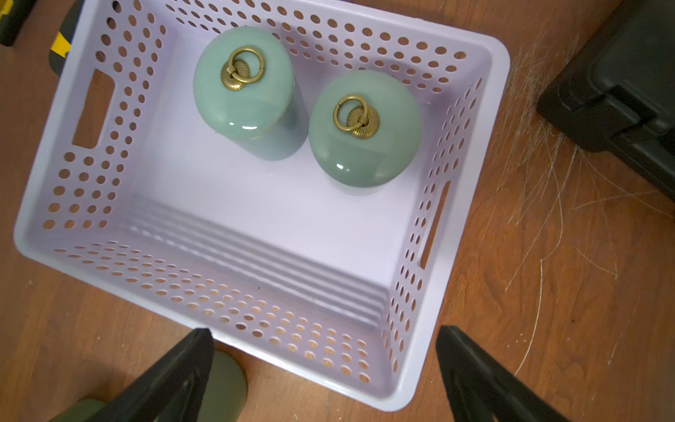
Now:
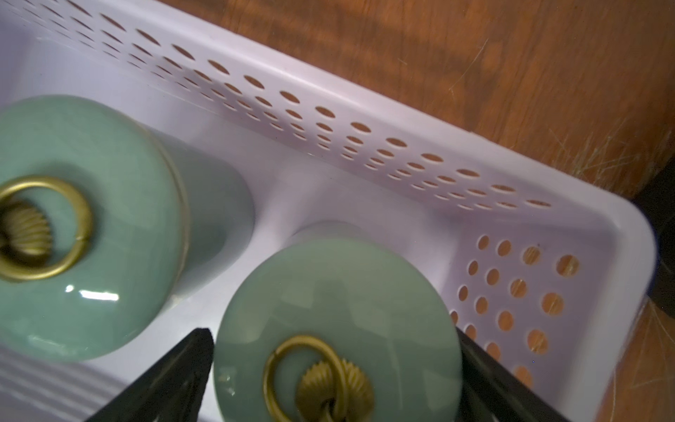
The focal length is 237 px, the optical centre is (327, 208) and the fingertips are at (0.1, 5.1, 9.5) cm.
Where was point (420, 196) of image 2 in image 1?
[410, 93]
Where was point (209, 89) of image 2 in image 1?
[285, 38]
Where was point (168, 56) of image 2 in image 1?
[271, 17]
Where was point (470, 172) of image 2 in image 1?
[423, 44]
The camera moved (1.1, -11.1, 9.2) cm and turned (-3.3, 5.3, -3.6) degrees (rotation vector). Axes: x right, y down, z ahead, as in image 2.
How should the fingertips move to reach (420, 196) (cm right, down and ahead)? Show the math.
Match in image 1: (410, 93)
Lens distortion: small, but non-square pixels can throw off triangulation
Estimated depth ~ 14.5 cm
Right of the camera = (x - centre x) * depth / focal length = (420 - 327) * 14.5 / 237 = 5.7 cm
Down from the camera = (y - centre y) * depth / focal length = (196 - 208) * 14.5 / 237 = -0.7 cm
From the fingertips = (right, down, depth) - fingertips = (5.7, -0.7, 14.5) - (0.1, 5.1, 9.5) = (5.6, -5.8, 5.0) cm
Between the fingers? no
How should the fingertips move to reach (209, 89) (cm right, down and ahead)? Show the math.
Match in image 1: (285, 38)
Lens distortion: small, but non-square pixels can throw off triangulation
Estimated depth ~ 12.3 cm
Right of the camera ~ -6.2 cm
Down from the camera ~ -5.7 cm
From the fingertips = (right, down, depth) - fingertips = (-6.2, -5.7, 12.3) - (0.1, 5.1, 9.5) = (-6.3, -10.8, 2.8) cm
Between the fingers? no
